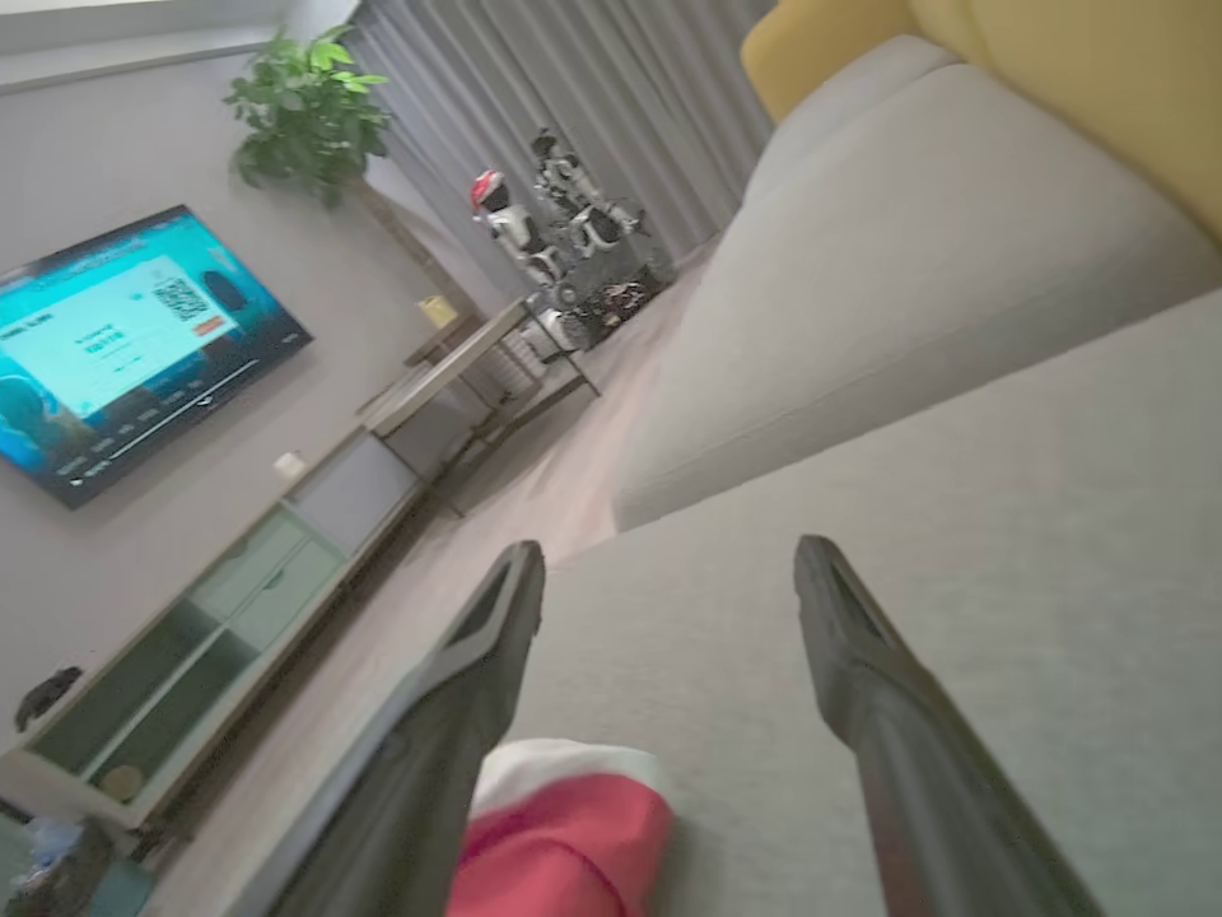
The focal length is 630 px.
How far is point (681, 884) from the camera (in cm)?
21.2
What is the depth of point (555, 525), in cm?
171.7
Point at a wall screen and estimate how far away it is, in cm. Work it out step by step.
Pixel: (87, 344)
Opposite edges: (36, 263), (163, 444)
Size in pixels = √((163 - 36)² + (444 - 263)²) = 221 px
Physical size ≈ 73.7 cm
Distance = focal length × physical size / size in pixels = 630 × 73.7 / 221 = 210.1 cm
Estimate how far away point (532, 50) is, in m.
3.24
